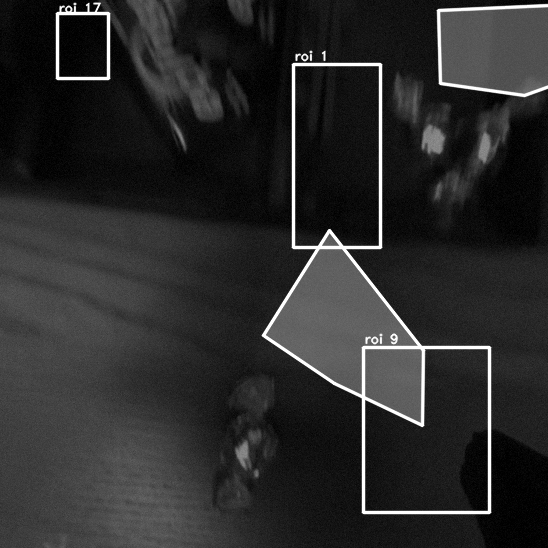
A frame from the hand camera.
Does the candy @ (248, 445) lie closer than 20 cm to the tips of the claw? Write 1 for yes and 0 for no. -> 1
